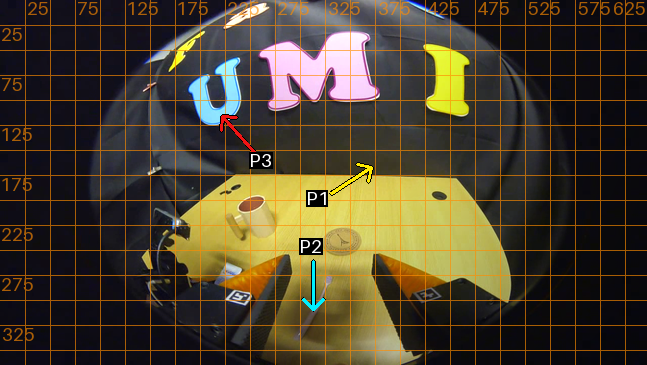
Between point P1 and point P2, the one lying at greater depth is point P1.
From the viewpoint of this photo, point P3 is 20.5 inches away.
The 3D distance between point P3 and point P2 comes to 30.2 inches.
